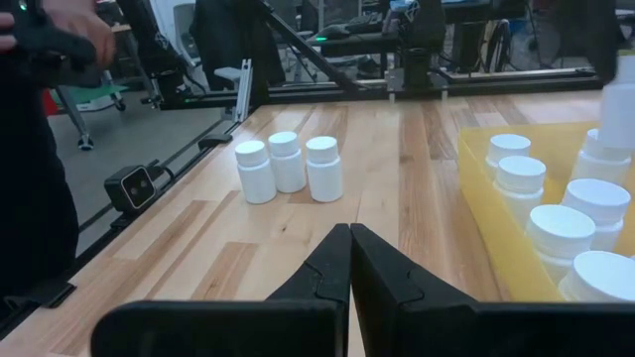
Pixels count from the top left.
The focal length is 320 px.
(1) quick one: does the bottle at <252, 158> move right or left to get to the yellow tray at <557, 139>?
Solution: right
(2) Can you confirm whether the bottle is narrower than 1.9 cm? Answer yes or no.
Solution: no
